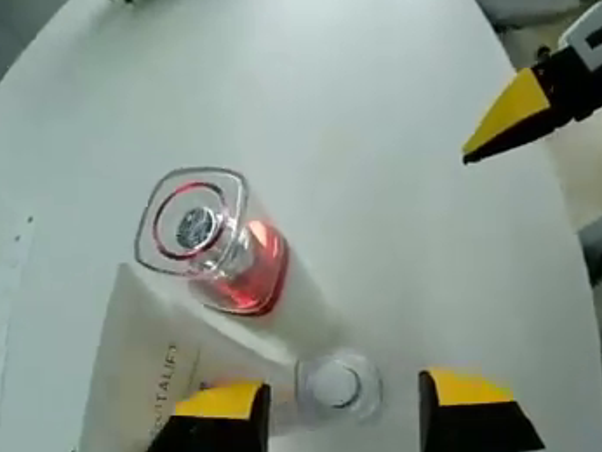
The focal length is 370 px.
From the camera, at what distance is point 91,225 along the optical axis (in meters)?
0.359

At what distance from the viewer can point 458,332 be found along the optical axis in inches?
9.04

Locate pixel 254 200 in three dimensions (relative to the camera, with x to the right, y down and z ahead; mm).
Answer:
(-40, -22, 320)

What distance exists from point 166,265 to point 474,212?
0.237 metres

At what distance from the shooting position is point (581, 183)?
3.345ft

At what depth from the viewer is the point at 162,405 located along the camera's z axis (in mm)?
87

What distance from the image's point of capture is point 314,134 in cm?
34.0

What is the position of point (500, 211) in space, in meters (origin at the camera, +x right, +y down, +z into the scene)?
(0.157, -0.010, 0.261)

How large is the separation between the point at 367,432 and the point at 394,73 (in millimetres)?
334

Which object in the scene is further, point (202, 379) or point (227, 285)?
point (227, 285)

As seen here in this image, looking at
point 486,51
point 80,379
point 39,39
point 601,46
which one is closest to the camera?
point 601,46

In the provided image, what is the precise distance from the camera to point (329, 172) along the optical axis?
316mm

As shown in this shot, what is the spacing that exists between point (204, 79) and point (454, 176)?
1.060 ft

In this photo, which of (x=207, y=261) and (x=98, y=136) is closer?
(x=207, y=261)

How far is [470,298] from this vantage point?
9.38 inches

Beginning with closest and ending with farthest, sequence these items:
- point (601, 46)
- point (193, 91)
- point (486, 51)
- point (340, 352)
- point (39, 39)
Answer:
point (601, 46)
point (340, 352)
point (486, 51)
point (193, 91)
point (39, 39)

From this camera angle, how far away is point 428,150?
11.91 inches

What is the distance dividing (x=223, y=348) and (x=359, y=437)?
0.481ft

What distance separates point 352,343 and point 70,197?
0.370 meters

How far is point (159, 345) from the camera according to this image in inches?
3.71

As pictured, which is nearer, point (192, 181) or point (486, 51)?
point (192, 181)

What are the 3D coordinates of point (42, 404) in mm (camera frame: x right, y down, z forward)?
(-263, 183, 272)

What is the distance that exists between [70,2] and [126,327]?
4.568 feet
